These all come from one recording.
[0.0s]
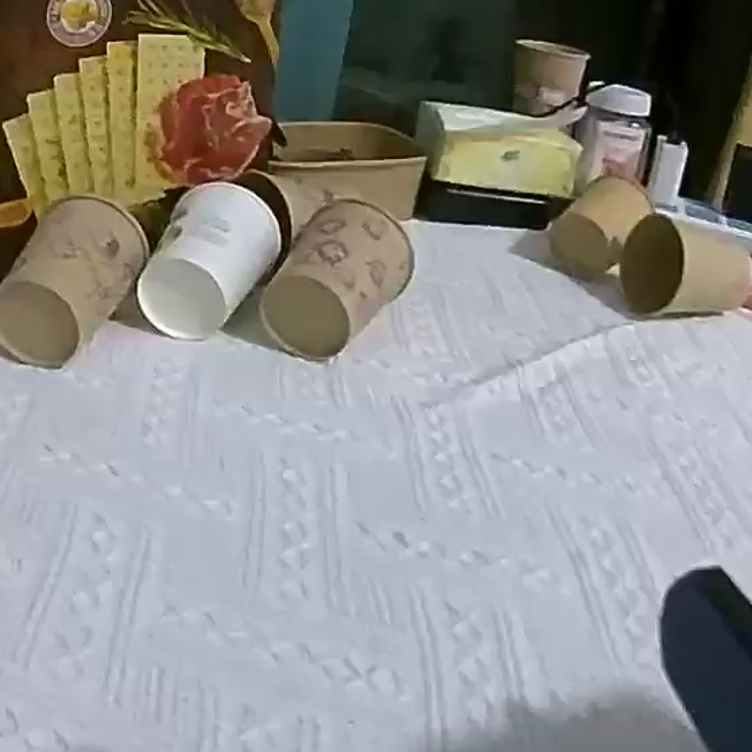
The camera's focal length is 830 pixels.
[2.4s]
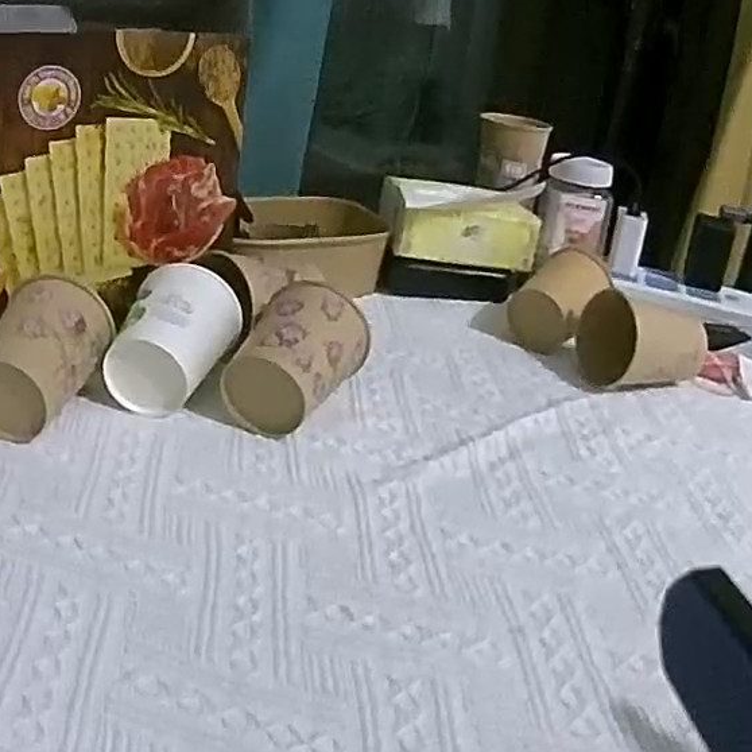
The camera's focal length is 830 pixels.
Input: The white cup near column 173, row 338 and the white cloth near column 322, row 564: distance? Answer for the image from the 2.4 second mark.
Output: 163 millimeters
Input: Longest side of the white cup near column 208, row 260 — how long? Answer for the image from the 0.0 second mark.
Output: 103 millimeters
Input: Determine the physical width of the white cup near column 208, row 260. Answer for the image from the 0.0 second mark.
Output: 60 millimeters
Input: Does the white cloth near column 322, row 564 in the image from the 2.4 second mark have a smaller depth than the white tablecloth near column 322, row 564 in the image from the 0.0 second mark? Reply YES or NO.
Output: NO
